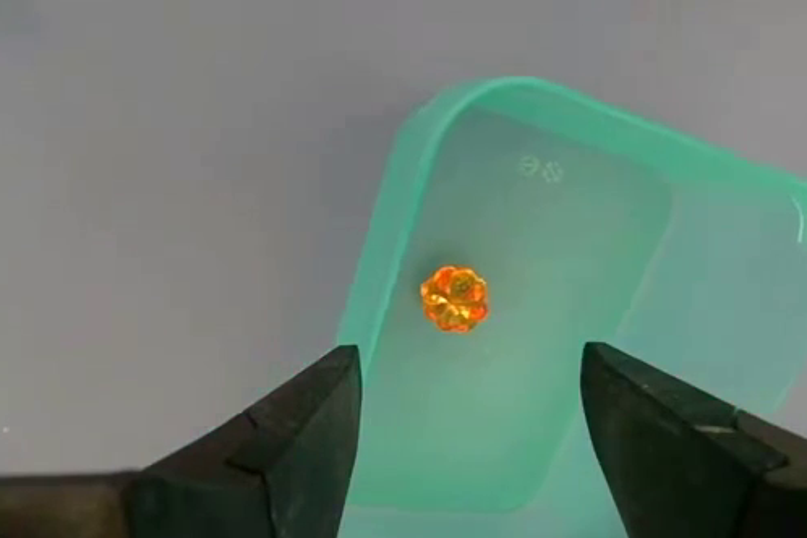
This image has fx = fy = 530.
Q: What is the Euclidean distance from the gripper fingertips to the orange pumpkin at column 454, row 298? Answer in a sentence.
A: From the fingertips, the distance to the orange pumpkin at column 454, row 298 comes to 7.0 cm.
